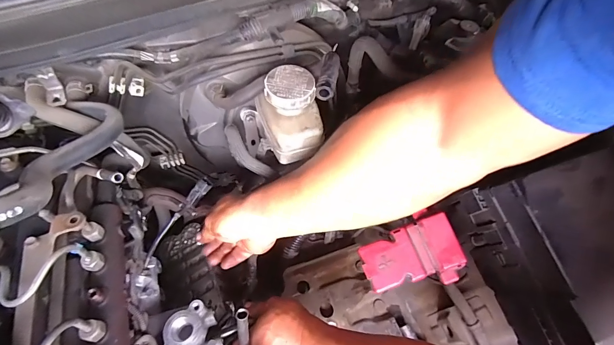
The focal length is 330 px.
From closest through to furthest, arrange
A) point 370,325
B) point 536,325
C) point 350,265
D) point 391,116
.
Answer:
point 391,116, point 536,325, point 370,325, point 350,265

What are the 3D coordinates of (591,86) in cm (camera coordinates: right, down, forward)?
(14.8, -4.5, 17.1)

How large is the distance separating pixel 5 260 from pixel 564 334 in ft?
1.795

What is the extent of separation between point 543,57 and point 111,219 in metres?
0.428

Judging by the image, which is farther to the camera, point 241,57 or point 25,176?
point 241,57

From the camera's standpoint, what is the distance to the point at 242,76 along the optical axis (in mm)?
435

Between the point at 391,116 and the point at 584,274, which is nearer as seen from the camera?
the point at 391,116

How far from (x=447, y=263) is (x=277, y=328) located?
21.6 centimetres

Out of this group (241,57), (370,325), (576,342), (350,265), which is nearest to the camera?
(576,342)

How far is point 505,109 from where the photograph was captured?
0.223 metres

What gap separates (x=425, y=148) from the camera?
0.262m

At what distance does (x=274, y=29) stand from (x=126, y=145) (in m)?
0.241

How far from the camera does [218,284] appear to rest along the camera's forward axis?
51.6 cm

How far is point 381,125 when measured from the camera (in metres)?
0.275

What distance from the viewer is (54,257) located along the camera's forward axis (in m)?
0.294

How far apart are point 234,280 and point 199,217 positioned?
0.447 ft

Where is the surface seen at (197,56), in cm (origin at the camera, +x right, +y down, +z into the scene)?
(-13.4, -14.1, 39.9)

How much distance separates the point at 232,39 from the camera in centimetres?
38.3

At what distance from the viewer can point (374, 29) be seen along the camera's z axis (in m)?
0.514

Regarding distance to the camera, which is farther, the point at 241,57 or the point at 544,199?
the point at 241,57

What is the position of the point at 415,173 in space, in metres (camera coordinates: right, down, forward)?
(0.091, 0.001, 0.275)

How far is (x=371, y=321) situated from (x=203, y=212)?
1.125 ft

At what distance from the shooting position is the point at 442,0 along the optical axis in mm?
481
